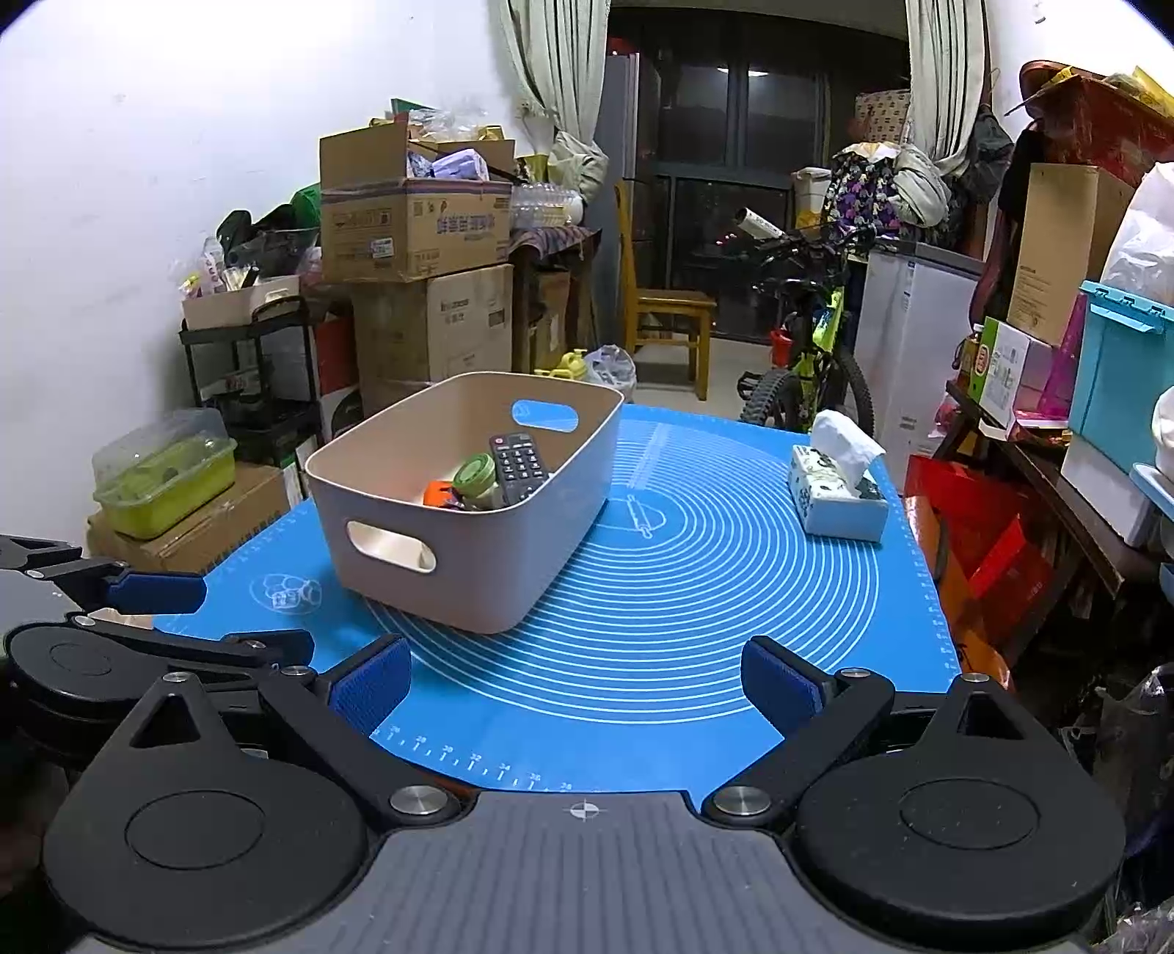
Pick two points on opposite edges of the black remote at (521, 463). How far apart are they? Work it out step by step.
Physical size ≈ 4.8 cm
Opposite edges: (496, 472), (540, 458)
Size in pixels = sqrt((540 - 496)^2 + (472 - 458)^2) = 46 px
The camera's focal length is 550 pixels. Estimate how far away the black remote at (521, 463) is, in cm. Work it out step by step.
Distance = focal length * physical size / size in pixels = 550 * 4.8 / 46 = 57.4 cm
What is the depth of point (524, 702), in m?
0.359
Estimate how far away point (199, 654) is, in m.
0.129
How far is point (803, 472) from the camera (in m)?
0.586
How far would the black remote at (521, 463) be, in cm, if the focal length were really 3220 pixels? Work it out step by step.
Distance = focal length * physical size / size in pixels = 3220 * 4.8 / 46 = 336.0 cm
